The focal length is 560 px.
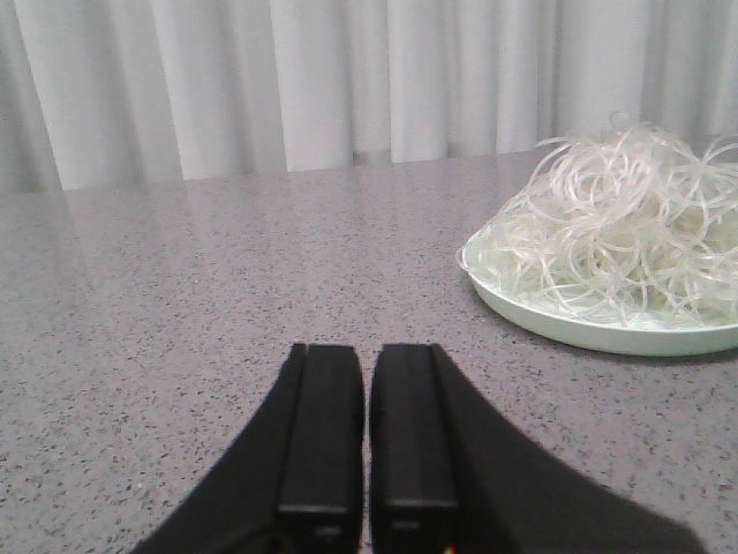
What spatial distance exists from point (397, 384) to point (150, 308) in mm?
308

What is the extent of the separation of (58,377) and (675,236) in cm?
33.0

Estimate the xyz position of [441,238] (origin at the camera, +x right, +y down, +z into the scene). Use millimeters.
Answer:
(56, -10, 443)

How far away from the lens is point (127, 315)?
1.199 ft

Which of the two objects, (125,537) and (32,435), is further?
(32,435)

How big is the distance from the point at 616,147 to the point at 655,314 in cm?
9.4

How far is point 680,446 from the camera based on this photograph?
0.717 feet

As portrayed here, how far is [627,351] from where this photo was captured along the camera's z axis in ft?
0.892

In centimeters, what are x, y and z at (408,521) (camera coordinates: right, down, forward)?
(0.5, 3.6, 7.5)

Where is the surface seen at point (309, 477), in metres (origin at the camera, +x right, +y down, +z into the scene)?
(-0.008, 0.030, 0.075)

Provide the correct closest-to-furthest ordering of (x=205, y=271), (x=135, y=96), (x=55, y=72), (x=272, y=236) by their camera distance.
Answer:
(x=205, y=271)
(x=272, y=236)
(x=55, y=72)
(x=135, y=96)

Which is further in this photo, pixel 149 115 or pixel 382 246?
pixel 149 115

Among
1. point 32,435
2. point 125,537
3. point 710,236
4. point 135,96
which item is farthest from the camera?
point 135,96

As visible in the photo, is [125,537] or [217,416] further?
[217,416]

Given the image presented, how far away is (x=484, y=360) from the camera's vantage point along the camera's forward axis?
283mm

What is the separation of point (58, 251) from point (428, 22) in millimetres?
457

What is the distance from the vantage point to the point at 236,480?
7.3 cm

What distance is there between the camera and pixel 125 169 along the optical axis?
2.391ft

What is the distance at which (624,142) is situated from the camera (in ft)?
1.039

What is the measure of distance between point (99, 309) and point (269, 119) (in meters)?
0.398

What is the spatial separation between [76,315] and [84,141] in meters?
0.401

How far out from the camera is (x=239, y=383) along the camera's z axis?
283 mm

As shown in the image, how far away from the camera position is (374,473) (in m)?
0.083
